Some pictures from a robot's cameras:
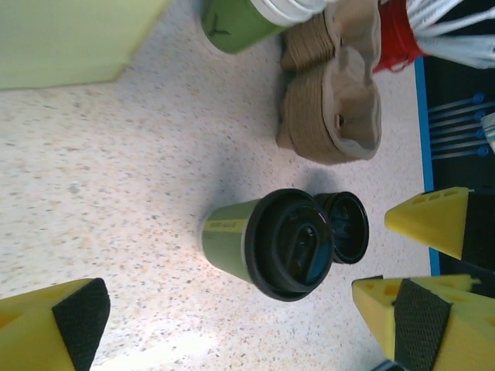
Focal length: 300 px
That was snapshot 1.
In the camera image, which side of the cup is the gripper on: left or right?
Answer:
left
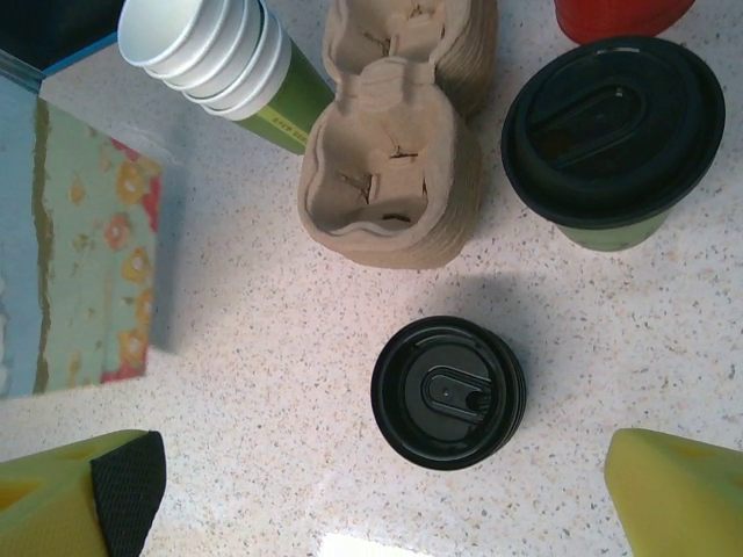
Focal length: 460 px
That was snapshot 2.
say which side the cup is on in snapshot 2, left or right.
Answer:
left
